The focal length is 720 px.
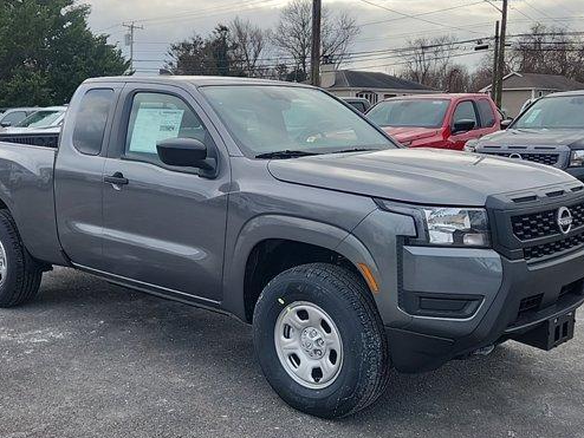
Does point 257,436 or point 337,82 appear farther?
point 337,82

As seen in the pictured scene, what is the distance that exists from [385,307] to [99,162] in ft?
7.93

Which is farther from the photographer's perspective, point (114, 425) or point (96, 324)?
point (96, 324)

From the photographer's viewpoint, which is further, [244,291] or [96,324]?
[96,324]

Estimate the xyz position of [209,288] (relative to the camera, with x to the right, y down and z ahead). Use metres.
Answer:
(-0.50, 0.42, 4.31)

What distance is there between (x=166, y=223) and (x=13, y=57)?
26319 mm

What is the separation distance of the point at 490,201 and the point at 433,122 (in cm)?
840

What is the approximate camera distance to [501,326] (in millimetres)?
3456

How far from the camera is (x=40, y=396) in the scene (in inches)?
160

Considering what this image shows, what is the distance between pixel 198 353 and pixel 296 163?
163 cm

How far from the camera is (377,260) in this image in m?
3.49

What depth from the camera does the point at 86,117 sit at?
5.14 m

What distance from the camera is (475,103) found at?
41.3 feet

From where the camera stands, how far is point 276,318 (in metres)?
3.96

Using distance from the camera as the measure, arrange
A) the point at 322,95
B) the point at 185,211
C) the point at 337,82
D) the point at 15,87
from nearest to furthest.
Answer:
1. the point at 185,211
2. the point at 322,95
3. the point at 15,87
4. the point at 337,82

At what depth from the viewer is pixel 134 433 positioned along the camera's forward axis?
3.64 m

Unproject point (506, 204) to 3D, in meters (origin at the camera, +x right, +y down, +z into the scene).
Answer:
(1.03, -0.07, 3.50)

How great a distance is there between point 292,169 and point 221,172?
0.48 m

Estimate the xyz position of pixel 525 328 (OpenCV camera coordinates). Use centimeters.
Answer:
(117, 55, 362)

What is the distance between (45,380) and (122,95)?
1988 millimetres

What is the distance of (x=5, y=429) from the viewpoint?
3.65 m

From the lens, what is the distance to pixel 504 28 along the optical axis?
3833 cm

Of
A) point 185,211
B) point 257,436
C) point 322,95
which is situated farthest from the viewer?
point 322,95
